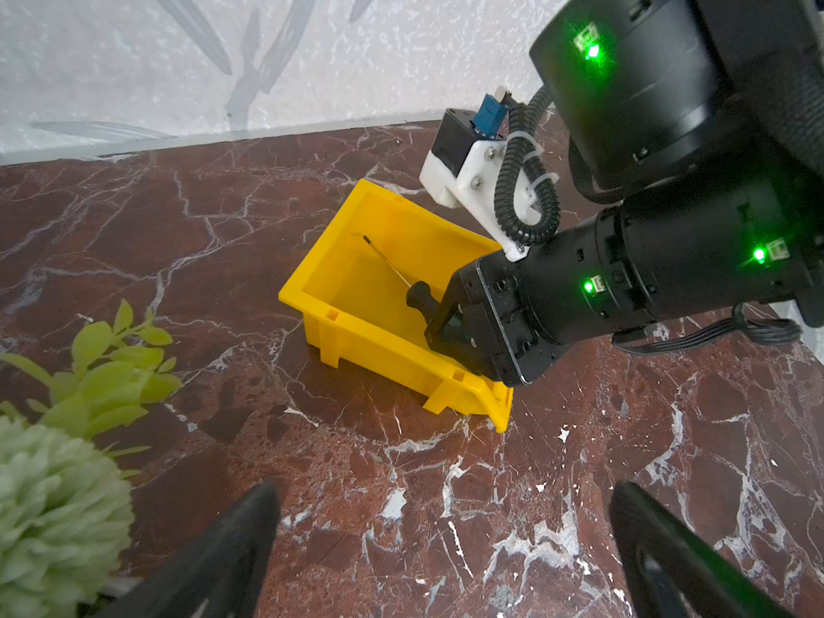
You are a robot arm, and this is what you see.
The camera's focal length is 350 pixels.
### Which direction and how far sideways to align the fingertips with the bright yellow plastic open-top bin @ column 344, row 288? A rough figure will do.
It's 9 centimeters to the left.

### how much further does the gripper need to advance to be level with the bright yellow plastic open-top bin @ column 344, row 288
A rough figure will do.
Roughly 22 centimeters.

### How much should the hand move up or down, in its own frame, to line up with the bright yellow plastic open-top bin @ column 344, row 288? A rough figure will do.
It's 4 centimeters down.

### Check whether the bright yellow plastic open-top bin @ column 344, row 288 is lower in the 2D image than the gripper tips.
No.

